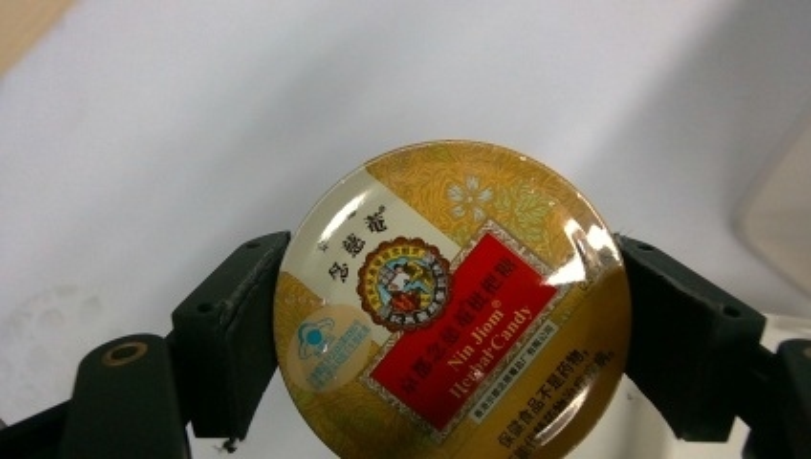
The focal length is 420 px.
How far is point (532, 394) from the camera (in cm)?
6.9
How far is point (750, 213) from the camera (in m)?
0.195
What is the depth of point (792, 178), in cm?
19.6
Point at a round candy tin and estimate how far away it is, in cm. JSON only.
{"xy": [452, 308], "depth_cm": 6.9}
